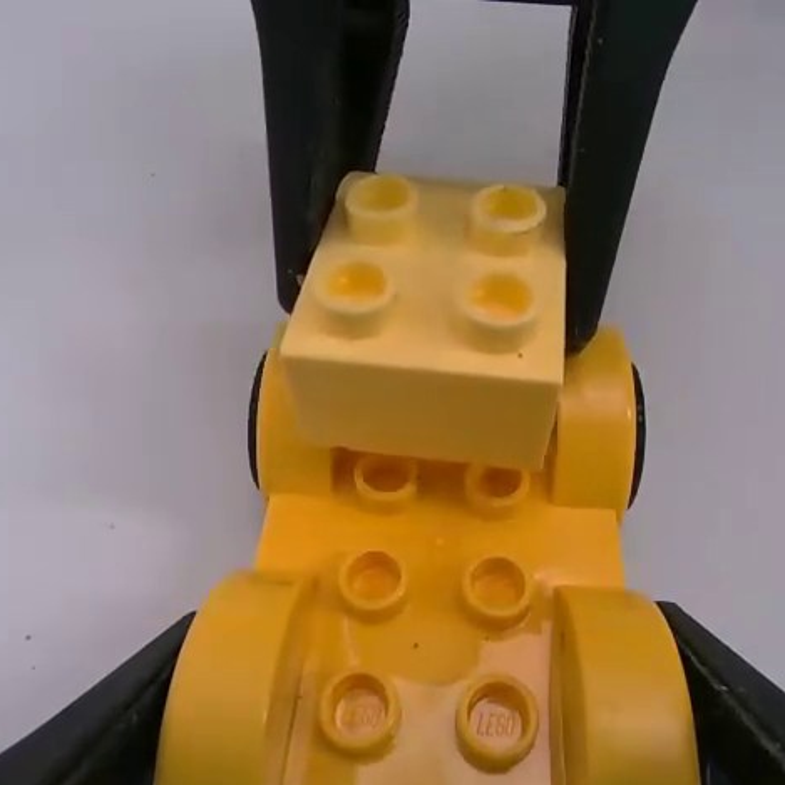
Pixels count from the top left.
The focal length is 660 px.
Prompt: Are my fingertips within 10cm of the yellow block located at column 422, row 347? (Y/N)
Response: Y.

